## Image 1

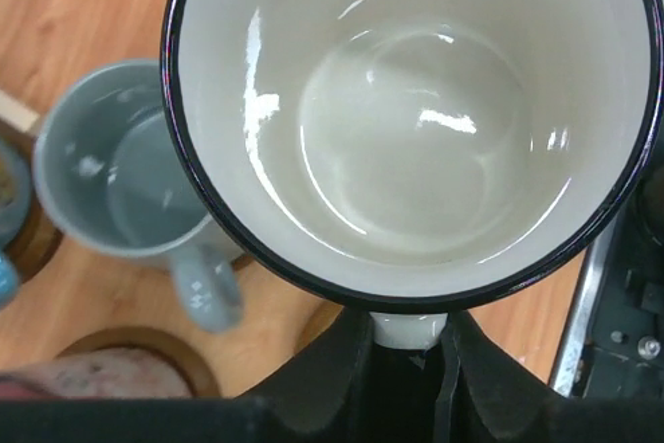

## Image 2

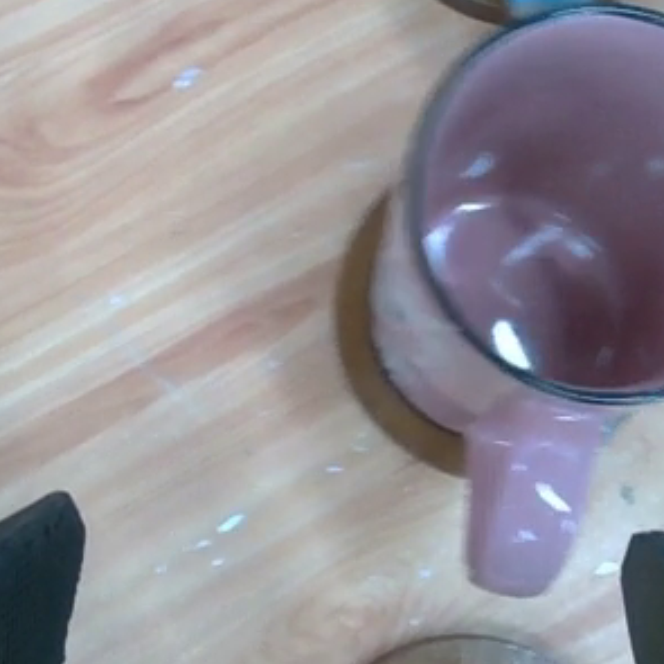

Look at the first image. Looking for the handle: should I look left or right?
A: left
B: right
A: left
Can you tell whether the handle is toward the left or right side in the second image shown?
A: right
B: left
A: right
